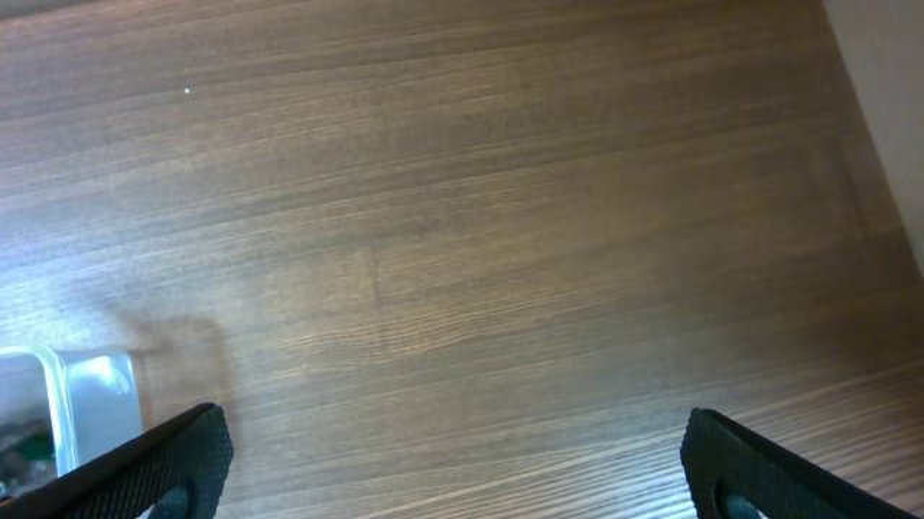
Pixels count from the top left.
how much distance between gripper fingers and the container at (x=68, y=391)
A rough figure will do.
Around 34 cm.

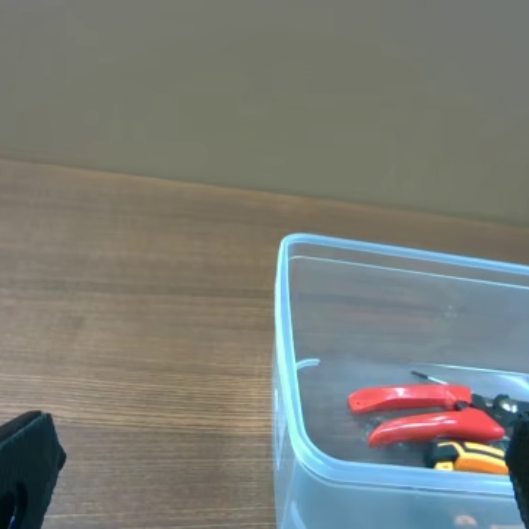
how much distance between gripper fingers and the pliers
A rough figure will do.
Around 26 cm.

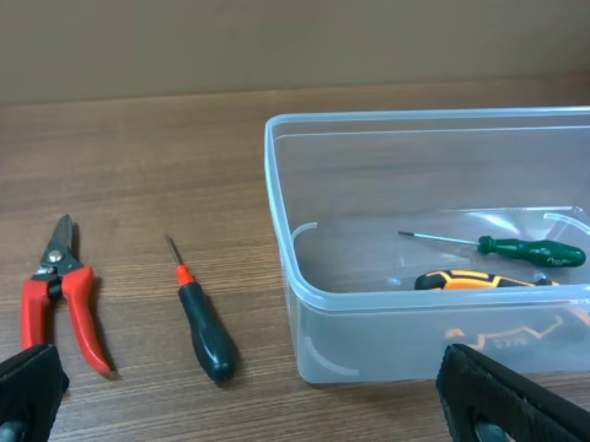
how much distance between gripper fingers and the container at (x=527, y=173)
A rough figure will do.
Around 36 cm.

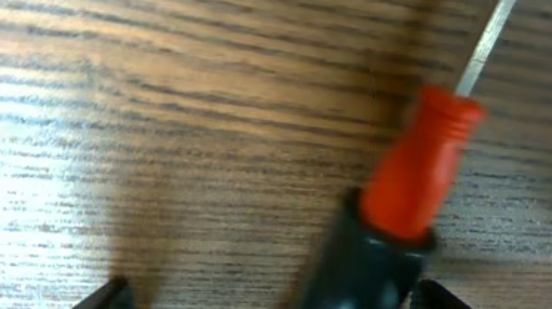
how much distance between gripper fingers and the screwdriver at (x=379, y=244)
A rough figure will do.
Around 3 cm.

